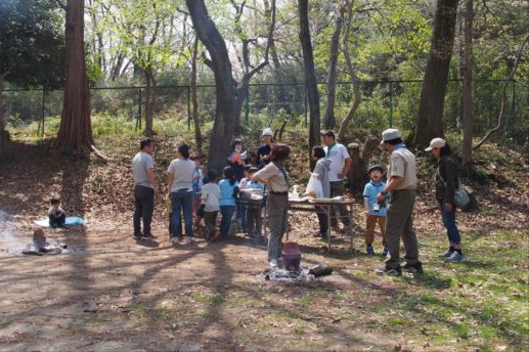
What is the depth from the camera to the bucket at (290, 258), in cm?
804.7
